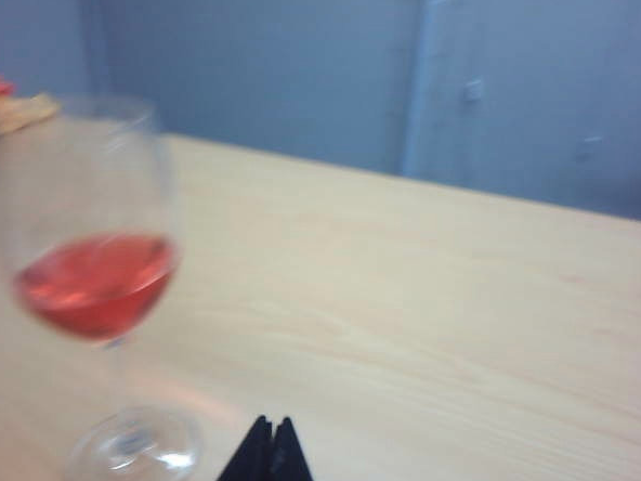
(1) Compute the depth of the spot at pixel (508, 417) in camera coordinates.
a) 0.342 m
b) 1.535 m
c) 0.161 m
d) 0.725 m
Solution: a) 0.342 m
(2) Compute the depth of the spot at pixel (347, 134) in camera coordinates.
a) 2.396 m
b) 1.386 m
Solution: a) 2.396 m
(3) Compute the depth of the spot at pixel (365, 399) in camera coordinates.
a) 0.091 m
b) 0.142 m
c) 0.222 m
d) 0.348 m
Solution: d) 0.348 m
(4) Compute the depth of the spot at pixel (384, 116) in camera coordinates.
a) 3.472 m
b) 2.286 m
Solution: b) 2.286 m
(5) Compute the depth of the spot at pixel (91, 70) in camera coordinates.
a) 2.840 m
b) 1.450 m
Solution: a) 2.840 m
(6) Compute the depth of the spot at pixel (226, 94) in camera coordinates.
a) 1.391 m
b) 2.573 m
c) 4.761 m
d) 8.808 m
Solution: b) 2.573 m
